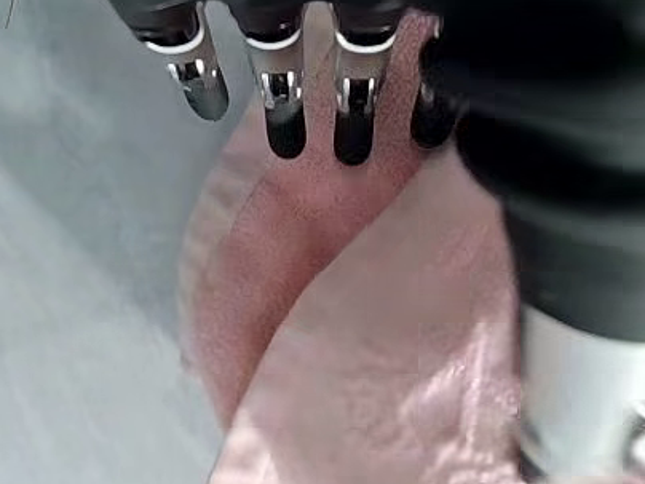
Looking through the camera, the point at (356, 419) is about 15 cm away.
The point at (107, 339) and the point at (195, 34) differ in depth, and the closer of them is the point at (195, 34).
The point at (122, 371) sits 30 cm from the camera.
